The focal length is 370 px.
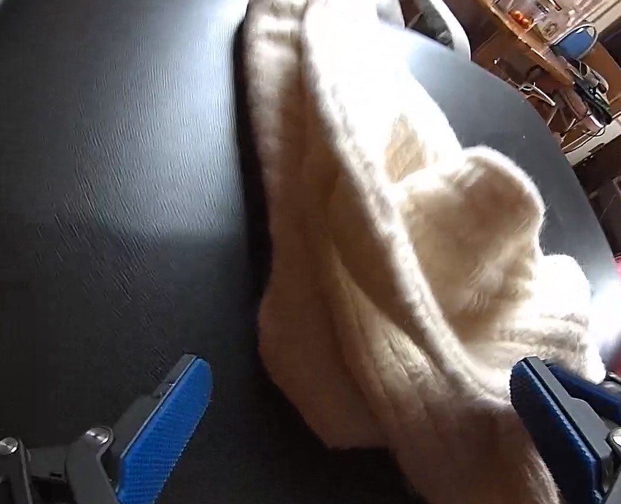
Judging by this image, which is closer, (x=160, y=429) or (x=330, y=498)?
(x=160, y=429)

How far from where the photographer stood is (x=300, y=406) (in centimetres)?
16.4

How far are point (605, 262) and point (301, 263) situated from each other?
563 millimetres

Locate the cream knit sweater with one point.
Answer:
(377, 213)

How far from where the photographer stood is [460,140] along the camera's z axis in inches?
14.75

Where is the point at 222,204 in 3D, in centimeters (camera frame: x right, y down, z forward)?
(-4.8, -2.6, 19.6)

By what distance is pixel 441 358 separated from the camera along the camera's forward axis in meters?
0.14

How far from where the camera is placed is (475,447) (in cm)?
12.8

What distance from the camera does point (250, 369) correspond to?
0.17 m

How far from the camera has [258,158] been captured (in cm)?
21.3

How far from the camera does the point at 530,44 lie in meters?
0.87

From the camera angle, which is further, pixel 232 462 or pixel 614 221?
pixel 614 221

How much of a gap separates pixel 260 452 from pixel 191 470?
34 mm

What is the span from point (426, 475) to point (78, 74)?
30.3 cm

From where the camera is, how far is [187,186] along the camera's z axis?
18.9 cm

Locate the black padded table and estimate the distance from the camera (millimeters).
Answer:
(61,189), 159 millimeters

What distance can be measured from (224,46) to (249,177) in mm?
126

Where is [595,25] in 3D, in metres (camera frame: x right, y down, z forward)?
(1.420, -1.200, 1.188)

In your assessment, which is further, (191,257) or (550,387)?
(191,257)
